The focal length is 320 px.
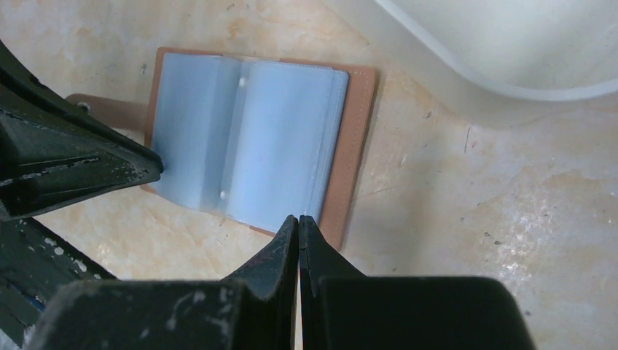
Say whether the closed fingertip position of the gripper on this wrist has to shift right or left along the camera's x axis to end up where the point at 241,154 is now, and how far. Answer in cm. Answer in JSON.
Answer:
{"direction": "left", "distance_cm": 3.7}

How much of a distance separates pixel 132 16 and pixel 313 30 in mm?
155

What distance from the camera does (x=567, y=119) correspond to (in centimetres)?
13.5

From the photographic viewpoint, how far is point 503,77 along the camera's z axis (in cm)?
14.4

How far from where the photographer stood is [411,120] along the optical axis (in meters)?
0.161

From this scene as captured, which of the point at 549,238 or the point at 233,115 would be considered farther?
the point at 233,115

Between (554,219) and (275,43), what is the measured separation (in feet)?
0.563

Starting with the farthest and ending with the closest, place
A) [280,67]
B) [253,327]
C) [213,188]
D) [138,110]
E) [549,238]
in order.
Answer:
1. [138,110]
2. [213,188]
3. [280,67]
4. [549,238]
5. [253,327]

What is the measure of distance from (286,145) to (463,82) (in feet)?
0.316

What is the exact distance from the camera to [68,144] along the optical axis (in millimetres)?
174

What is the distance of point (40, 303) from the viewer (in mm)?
289

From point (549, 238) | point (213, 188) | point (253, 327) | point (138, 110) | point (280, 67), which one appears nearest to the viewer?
point (253, 327)

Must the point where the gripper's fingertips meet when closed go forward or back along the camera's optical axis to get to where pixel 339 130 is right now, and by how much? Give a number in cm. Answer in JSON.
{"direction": "forward", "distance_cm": 2.3}

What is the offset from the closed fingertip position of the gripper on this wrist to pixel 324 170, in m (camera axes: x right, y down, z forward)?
(0.012, -0.024, 0.024)

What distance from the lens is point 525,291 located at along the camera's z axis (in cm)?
14.3

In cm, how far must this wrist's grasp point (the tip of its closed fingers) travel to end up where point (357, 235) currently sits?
4.1

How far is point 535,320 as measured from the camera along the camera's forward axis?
5.58 inches

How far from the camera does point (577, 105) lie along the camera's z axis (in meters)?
0.134

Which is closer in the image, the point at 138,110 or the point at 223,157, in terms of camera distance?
the point at 223,157

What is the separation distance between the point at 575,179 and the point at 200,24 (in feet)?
0.755

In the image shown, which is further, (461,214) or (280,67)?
(280,67)

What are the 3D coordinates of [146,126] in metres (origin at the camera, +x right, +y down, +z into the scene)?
(-0.121, -0.038, 0.232)

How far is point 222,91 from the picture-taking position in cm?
19.4

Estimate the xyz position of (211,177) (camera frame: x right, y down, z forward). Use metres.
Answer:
(-0.062, 0.000, 0.200)

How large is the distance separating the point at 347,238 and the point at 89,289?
151 mm

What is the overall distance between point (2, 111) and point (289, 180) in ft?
0.468

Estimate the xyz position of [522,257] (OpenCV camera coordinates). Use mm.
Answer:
(98, 37, 143)
